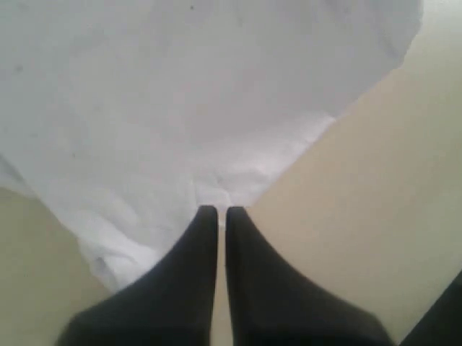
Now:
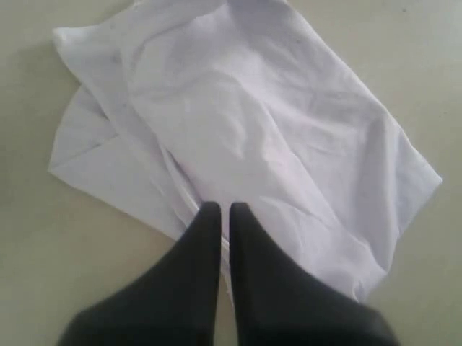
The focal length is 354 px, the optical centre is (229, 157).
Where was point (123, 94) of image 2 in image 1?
out of view
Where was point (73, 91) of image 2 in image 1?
out of view
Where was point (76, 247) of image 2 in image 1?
out of view
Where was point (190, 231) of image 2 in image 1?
on the gripper
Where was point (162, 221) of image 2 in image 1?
[44, 170]
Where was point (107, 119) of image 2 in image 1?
out of view
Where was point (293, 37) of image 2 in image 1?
out of view
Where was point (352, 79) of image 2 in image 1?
out of view
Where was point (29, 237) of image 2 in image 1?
out of view
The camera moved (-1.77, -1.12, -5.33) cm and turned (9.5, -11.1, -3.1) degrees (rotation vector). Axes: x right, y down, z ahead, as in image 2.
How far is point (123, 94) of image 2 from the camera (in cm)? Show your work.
Match in image 1: out of view, so can't triangulate
Estimated depth ≈ 32.4 cm
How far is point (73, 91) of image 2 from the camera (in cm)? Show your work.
Match in image 1: out of view, so can't triangulate
Estimated depth ≈ 32.0 cm
